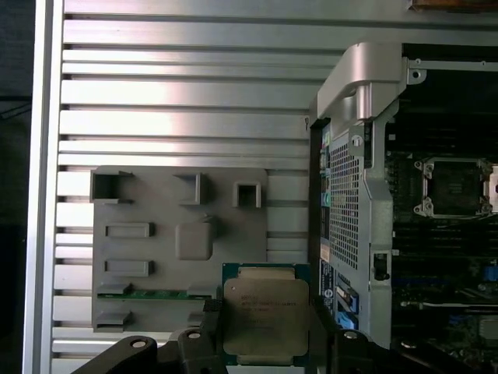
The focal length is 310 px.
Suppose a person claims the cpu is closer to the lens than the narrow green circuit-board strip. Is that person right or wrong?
right

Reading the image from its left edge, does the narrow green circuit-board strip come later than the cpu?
no

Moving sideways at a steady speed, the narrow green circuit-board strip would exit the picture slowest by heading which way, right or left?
right

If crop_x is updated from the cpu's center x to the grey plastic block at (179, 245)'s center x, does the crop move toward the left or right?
left

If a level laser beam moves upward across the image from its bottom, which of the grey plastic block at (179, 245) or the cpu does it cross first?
the cpu

